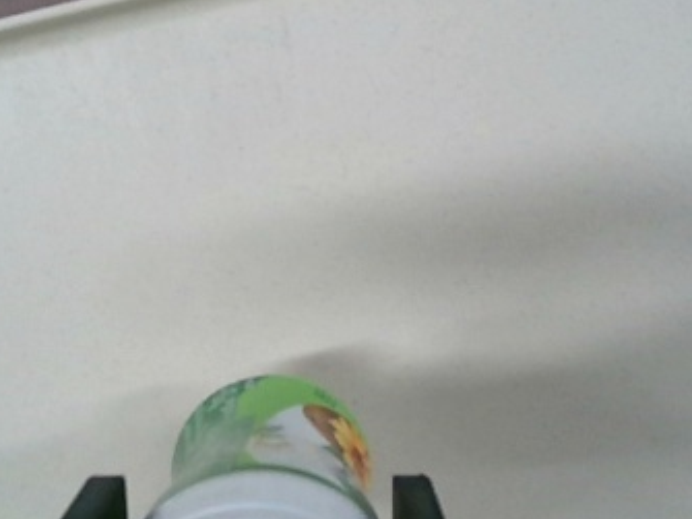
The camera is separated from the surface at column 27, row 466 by 25.8 cm.
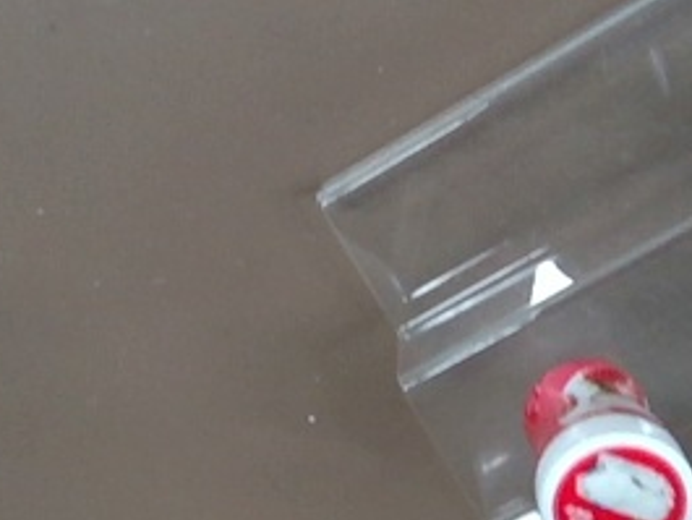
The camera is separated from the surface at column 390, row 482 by 53.1 cm.
